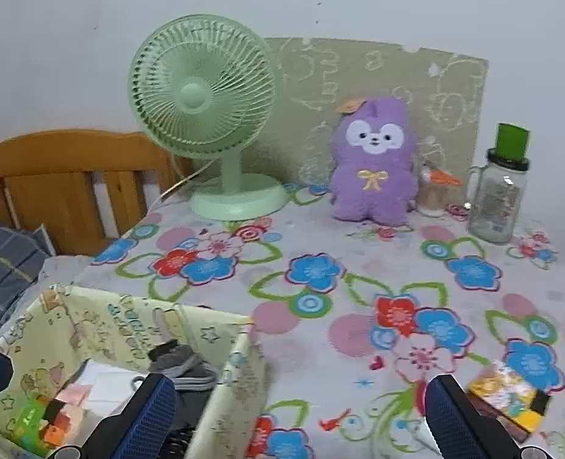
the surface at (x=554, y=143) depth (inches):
22.1
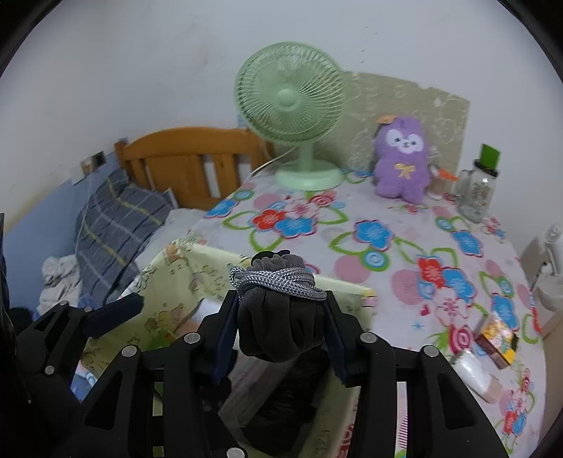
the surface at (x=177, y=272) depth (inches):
8.2
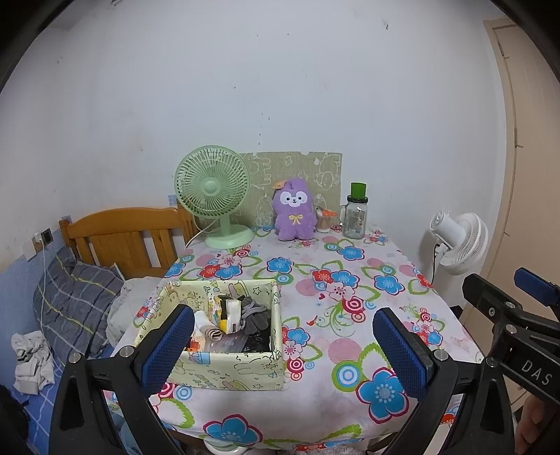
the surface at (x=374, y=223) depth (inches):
33.8
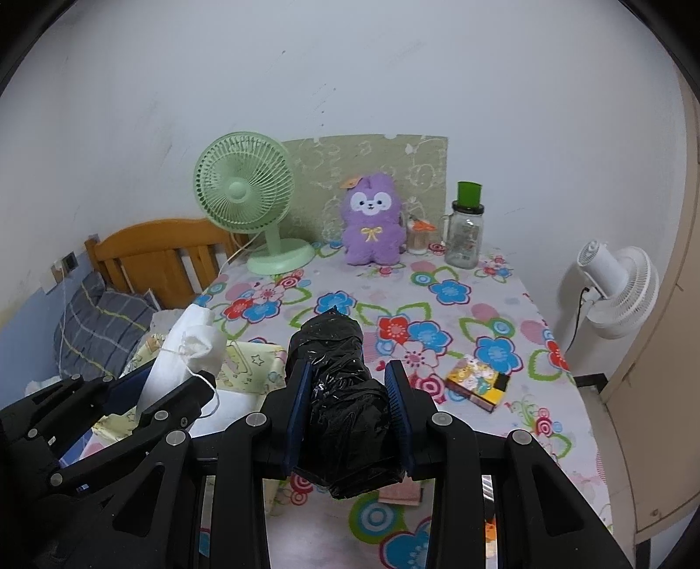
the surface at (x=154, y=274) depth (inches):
33.9
